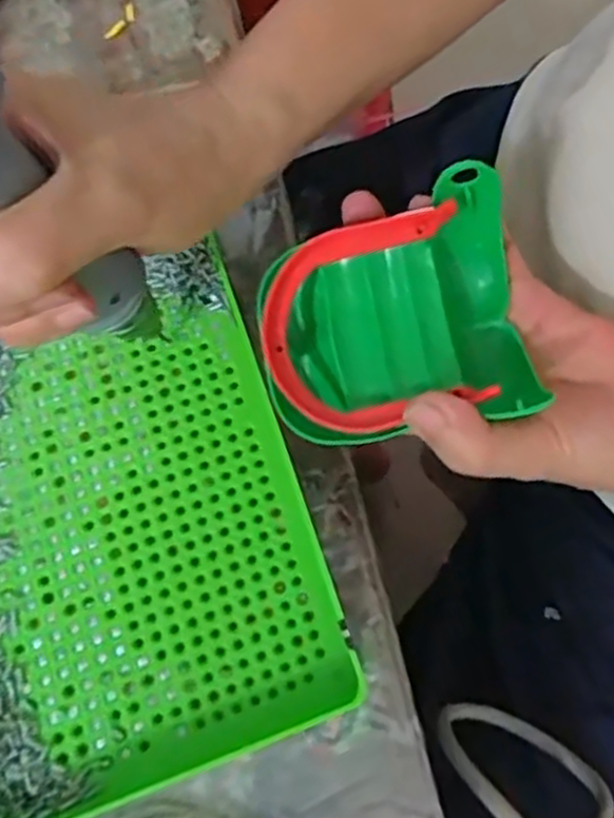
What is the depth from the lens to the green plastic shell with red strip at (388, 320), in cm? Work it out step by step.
Edge pixels: (261, 352), (511, 290)
Physical span across the line of sight: about 9.6 cm
Span in the image = sqrt((511 - 261)^2 + (352 - 290)^2) = 258 px
Focal length: about 780 px
Distance from the camera = focal length * physical span / span in the image = 780 * 9.6 / 258 = 29.0 cm
